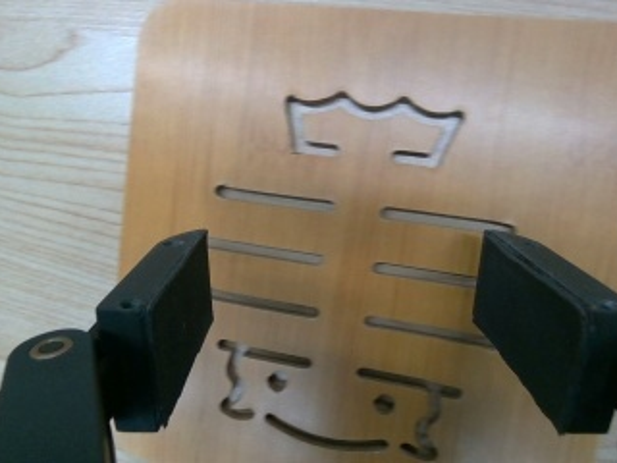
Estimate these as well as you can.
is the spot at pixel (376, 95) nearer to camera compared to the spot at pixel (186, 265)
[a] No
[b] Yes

[a]

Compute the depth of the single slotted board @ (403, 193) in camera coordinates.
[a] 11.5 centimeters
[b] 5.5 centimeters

[a]

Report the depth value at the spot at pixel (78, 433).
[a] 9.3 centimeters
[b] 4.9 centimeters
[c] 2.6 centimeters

[b]

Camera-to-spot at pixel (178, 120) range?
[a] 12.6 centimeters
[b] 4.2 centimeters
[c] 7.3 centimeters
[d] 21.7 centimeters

[a]

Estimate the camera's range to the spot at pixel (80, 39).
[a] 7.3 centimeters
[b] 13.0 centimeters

[b]

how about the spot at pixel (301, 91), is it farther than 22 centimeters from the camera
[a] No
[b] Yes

[a]

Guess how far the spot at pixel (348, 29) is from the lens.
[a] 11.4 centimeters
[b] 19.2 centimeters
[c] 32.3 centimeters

[a]

